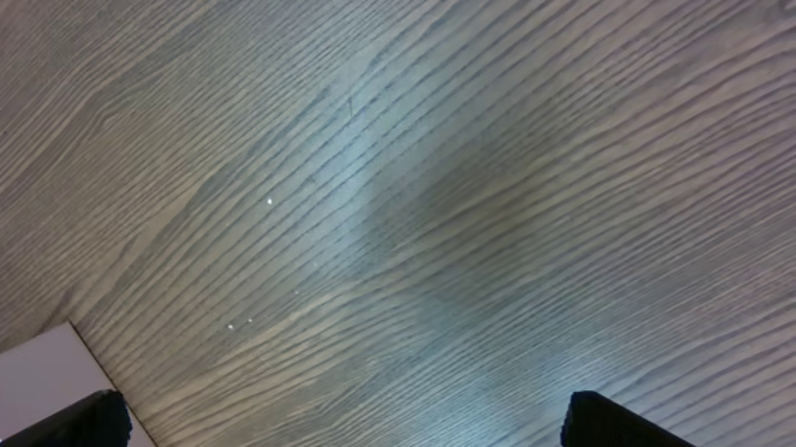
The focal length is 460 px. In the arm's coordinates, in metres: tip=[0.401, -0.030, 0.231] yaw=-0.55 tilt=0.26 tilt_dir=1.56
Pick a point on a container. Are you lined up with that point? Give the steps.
Container: pixel (6, 399)
Spot straight below the gripper: (387, 229)
Offset right in the picture: about -0.251 m
Offset up in the picture: about -0.111 m
Picture right, in the arm's axes = (cos(yaw), sin(yaw)) = (cos(-0.55), sin(-0.55)) = (0.853, -0.523)
Picture up, in the arm's axes = (-sin(yaw), cos(yaw)) = (0.523, 0.853)
Move = offset right * picture right + offset up * picture up = -0.251 * (0.853, -0.523) + (-0.111) * (0.523, 0.853) = (-0.272, 0.037) m
Target = tip + move = (0.401, -0.030) + (-0.272, 0.037) = (0.129, 0.007) m
Distance to move = sqrt((-0.272)^2 + 0.037^2) = 0.275 m
Lined up (within 0.02 m)? 0.275 >= 0.02, so no
